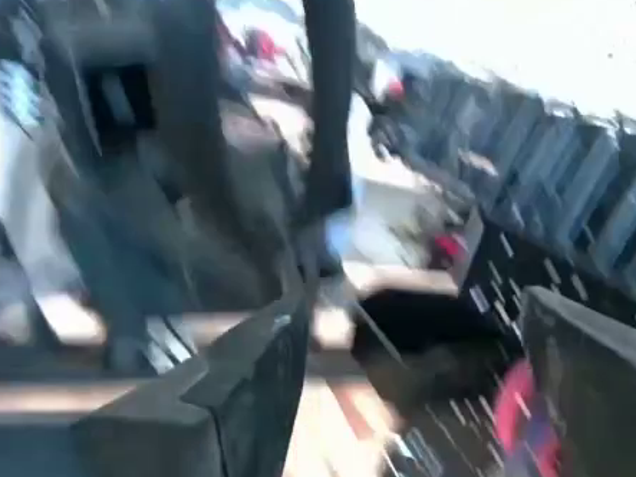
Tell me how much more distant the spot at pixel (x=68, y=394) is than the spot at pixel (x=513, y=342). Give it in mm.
179
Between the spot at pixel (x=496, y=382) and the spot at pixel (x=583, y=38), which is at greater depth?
spot at pixel (x=583, y=38)
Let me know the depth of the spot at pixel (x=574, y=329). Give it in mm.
78
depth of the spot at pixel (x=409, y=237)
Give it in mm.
3315
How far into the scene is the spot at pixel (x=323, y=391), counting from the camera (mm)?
644
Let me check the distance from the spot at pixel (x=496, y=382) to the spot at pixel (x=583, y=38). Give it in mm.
4153
